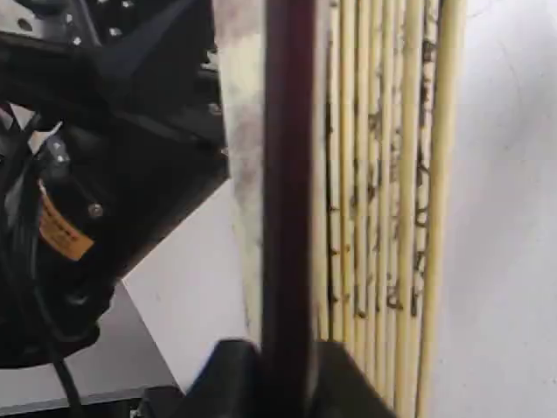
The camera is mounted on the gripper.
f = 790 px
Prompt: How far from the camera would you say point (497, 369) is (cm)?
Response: It's 28.9 cm away.

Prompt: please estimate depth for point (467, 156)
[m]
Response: About 0.309 m.

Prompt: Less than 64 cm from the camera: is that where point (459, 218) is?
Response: yep

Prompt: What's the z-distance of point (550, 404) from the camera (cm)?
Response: It's 26.6 cm away.

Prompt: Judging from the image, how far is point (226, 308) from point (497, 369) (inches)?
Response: ~9.5 in

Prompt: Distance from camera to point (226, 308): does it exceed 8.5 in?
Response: yep

